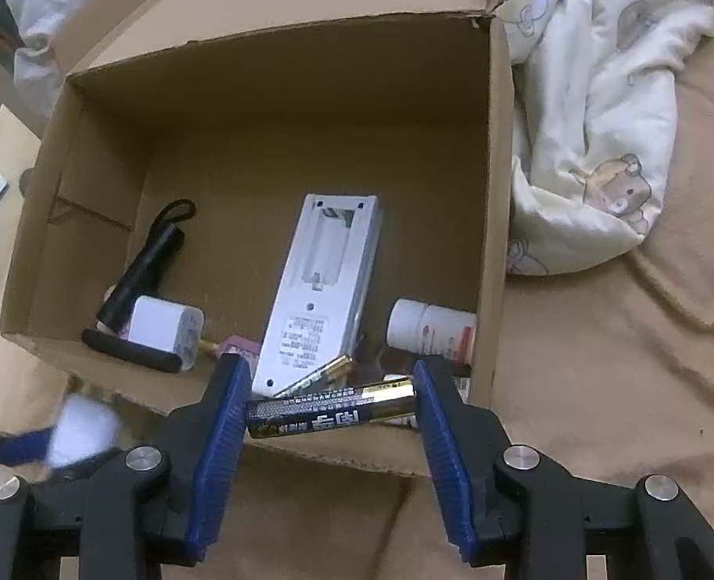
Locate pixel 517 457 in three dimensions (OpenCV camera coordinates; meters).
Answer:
(0.029, 0.030, 0.079)

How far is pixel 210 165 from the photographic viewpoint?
0.329m

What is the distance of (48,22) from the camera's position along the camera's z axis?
1.363 feet

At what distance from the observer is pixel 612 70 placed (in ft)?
0.864

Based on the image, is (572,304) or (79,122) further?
(79,122)

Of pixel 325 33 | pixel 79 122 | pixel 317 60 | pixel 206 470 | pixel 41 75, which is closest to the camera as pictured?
pixel 206 470

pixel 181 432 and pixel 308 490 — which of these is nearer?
pixel 181 432

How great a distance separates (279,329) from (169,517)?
185 mm

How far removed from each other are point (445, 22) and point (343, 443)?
17.5 centimetres

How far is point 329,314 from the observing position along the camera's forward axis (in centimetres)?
24.7

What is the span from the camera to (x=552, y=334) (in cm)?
24.6

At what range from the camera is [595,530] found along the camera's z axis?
67 millimetres

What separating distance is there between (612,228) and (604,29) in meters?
0.162

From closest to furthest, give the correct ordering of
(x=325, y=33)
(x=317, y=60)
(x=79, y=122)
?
(x=325, y=33)
(x=317, y=60)
(x=79, y=122)

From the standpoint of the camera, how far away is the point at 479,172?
0.261m

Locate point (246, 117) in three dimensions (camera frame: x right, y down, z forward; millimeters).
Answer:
(-74, -115, 302)

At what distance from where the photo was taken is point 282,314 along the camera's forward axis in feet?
0.834

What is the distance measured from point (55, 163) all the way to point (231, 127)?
129 mm

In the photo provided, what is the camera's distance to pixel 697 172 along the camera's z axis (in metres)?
0.243

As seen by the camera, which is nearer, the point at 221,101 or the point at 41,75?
the point at 221,101

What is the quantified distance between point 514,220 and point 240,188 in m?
0.182

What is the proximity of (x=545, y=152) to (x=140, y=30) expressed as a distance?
0.267 metres

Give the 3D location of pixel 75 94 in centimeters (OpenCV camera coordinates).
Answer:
(-19.4, -13.1, 27.0)
